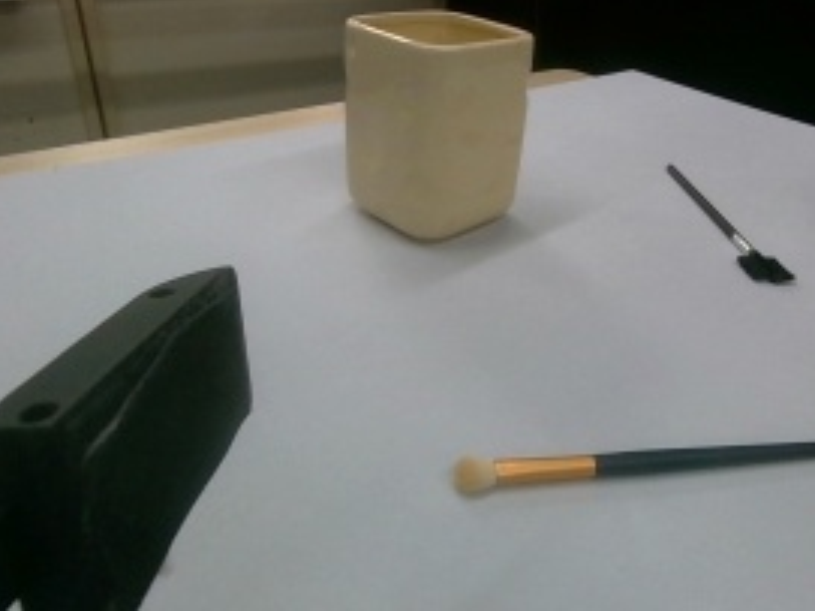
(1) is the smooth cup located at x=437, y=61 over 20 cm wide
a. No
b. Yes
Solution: a.
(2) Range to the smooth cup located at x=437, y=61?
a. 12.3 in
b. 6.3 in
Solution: a.
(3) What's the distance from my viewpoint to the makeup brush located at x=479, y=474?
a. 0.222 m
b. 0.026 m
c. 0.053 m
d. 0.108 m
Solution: a.
